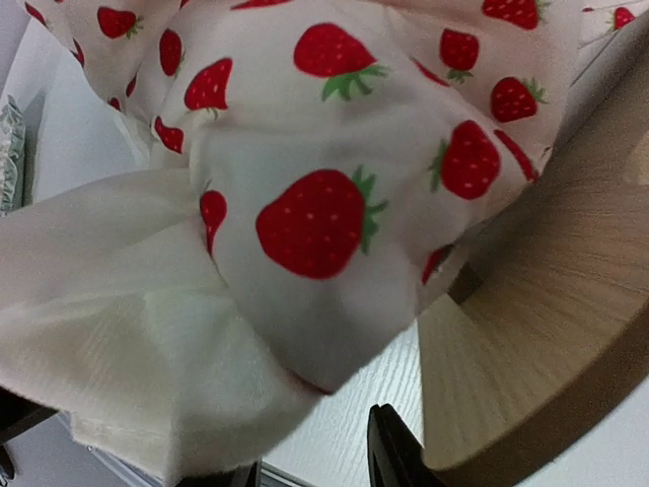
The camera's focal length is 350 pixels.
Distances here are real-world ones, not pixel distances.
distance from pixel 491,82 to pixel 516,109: 12 mm.
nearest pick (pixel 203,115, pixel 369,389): Pixel 203,115.
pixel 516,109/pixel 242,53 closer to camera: Pixel 242,53.
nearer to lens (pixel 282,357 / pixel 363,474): Pixel 282,357.
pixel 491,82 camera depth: 88 mm.
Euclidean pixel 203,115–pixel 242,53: 16 mm.
